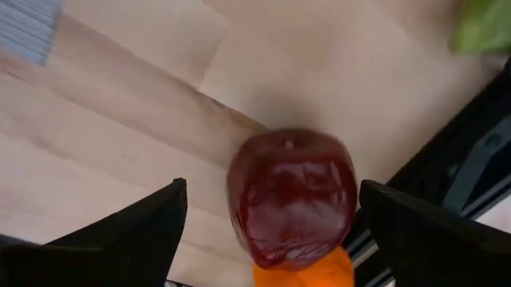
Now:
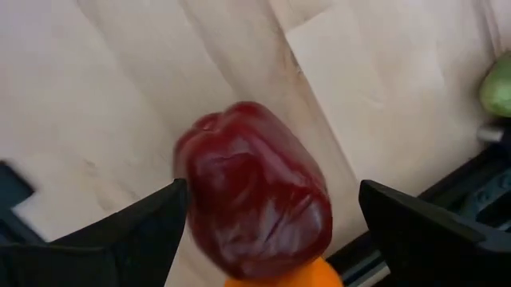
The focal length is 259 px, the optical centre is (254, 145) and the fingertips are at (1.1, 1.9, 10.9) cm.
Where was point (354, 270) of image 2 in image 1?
[356, 243]
